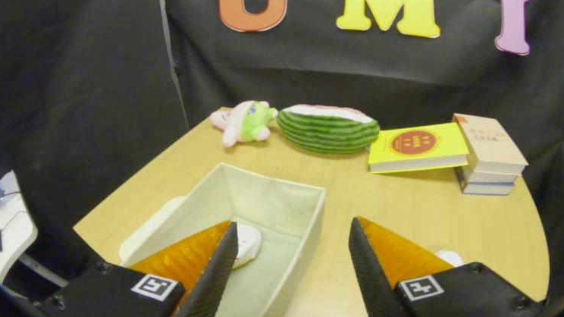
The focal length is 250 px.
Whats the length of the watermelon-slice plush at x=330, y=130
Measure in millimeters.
Maybe 289 mm.
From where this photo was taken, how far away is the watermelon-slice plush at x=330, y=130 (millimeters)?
Somewhere near 659 mm.
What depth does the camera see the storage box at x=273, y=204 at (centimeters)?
That's 41.5 cm.
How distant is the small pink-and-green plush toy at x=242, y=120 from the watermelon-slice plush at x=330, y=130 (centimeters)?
roughly 26.3 cm
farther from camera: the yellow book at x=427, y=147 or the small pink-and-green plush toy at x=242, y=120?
Looks like the small pink-and-green plush toy.
